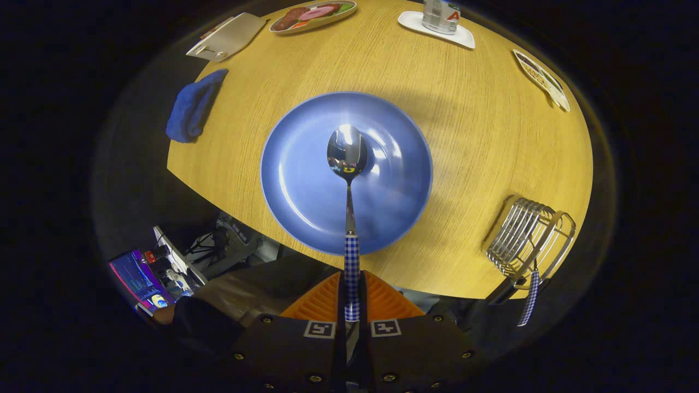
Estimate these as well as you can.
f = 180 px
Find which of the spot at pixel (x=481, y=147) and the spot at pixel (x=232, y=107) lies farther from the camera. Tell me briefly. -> Farther: the spot at pixel (x=232, y=107)
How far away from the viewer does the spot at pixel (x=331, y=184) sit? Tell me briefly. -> About 215 millimeters.
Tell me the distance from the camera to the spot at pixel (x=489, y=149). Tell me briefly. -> It's 169 millimeters away.
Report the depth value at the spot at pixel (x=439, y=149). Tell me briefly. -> It's 186 millimeters away.
